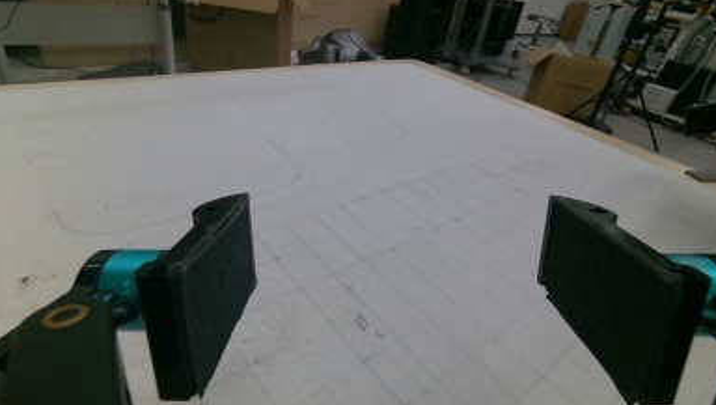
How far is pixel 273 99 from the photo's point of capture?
1.301 ft

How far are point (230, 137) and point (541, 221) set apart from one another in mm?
238

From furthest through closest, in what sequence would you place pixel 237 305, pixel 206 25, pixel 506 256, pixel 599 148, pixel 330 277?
pixel 206 25 > pixel 599 148 > pixel 506 256 > pixel 330 277 > pixel 237 305

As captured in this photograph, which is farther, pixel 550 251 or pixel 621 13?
pixel 621 13

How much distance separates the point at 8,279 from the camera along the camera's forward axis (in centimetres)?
17.2

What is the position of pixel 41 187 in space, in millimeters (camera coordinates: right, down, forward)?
(-180, -8, 229)

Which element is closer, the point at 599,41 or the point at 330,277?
the point at 330,277

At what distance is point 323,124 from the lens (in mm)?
365

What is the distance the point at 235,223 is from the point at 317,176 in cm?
19.7

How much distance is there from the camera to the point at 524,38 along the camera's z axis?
4.303 metres

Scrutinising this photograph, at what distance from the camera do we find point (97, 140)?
28.2 cm

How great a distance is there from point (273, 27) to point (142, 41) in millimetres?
659

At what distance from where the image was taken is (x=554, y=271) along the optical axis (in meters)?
0.095

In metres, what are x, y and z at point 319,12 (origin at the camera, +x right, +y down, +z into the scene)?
(-0.269, -1.334, 2.822)

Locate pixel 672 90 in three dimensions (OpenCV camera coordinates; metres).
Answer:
(2.143, -0.764, 2.734)

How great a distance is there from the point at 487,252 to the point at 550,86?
2.761 meters

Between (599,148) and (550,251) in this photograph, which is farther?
(599,148)

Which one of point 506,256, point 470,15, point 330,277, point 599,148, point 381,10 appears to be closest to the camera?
point 330,277

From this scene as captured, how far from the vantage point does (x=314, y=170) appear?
29.0 centimetres

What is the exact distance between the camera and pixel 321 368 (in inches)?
6.25

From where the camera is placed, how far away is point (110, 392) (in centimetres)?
4.8

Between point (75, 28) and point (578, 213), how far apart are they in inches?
79.14

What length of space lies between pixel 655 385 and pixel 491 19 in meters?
4.192
